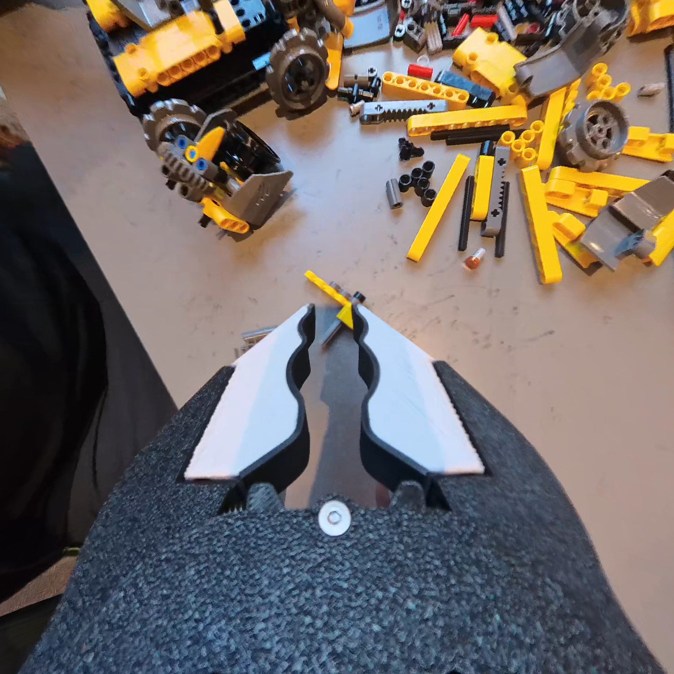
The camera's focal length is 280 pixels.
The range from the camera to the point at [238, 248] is 18.7 centimeters.
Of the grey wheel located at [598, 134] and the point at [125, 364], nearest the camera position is the grey wheel located at [598, 134].
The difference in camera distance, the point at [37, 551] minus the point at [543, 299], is 9.7 centimeters.
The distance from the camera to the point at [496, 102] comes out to 18.1 centimeters.
